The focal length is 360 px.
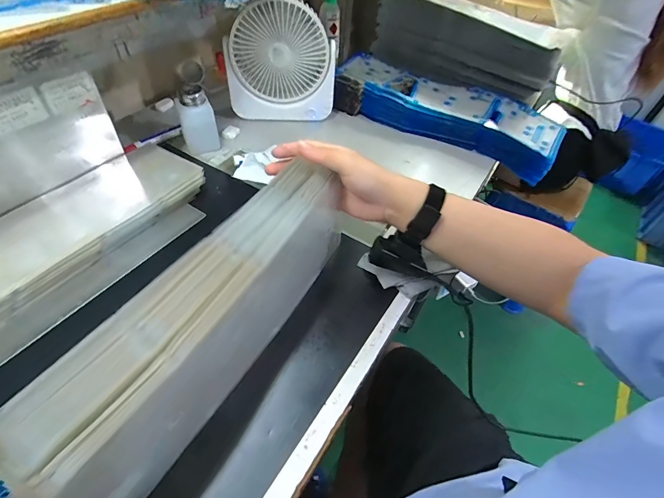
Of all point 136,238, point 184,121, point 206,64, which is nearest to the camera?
point 136,238

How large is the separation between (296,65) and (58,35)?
395 millimetres

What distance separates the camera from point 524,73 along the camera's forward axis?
0.724 metres

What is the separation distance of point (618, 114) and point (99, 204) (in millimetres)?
1430

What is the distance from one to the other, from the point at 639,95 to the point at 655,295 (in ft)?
3.844

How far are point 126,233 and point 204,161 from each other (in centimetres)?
20.0

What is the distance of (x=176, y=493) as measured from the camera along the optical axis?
37.5cm

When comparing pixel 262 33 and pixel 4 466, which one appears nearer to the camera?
pixel 4 466

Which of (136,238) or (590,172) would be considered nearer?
(136,238)

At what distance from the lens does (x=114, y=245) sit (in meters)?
0.462

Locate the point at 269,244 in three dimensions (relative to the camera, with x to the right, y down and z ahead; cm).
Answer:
(-5.9, -0.5, 33.5)

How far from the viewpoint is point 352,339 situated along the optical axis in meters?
0.414

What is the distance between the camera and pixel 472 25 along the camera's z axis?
707 millimetres

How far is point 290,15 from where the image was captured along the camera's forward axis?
1.889ft

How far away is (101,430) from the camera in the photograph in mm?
223

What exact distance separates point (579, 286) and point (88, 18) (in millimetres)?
552

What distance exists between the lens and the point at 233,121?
698 millimetres

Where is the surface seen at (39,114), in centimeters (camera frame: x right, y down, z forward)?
(-35.9, -16.6, 43.9)

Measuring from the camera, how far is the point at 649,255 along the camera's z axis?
7.103ft

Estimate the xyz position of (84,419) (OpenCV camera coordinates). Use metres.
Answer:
(-0.155, 0.107, 0.224)

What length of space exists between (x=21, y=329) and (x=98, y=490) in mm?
260

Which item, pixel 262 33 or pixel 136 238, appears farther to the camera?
pixel 262 33

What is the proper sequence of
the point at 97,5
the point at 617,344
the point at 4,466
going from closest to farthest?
the point at 4,466 < the point at 617,344 < the point at 97,5
